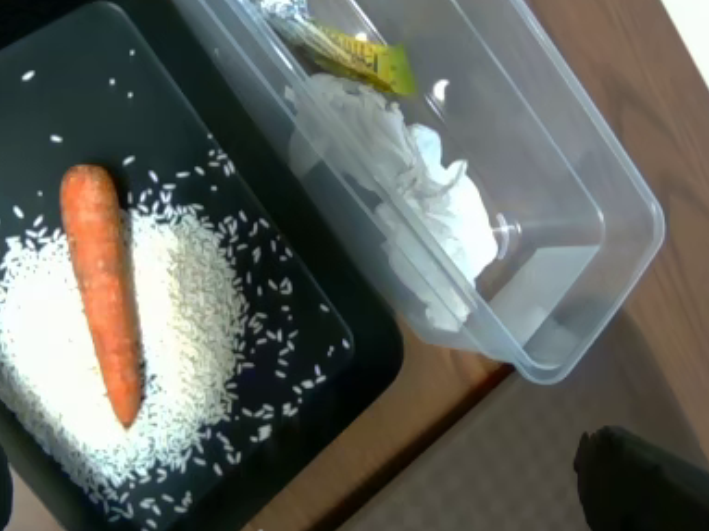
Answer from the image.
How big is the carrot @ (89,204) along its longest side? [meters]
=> Approximately 0.13m
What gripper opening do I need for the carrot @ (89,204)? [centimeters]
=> Approximately 2cm
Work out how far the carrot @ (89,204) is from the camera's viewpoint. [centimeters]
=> Approximately 29cm
